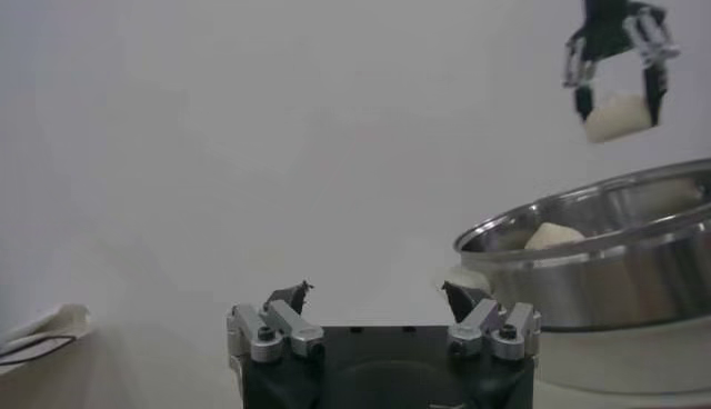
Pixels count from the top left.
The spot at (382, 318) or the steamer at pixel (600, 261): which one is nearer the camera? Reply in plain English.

Between the spot at (382, 318) and the steamer at pixel (600, 261), the lens is nearest to the steamer at pixel (600, 261).

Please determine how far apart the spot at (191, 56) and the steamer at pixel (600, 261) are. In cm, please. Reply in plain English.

Going straight from the spot at (191, 56) to the steamer at pixel (600, 261) covers 68.8 centimetres.

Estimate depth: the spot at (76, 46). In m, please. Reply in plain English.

Measured from the camera, the spot at (76, 46) is 0.643 metres away.

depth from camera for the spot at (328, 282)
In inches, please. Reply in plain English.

The spot at (328, 282) sits 27.1 inches from the camera.

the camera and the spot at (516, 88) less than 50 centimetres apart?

No.

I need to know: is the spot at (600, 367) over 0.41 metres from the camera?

No.

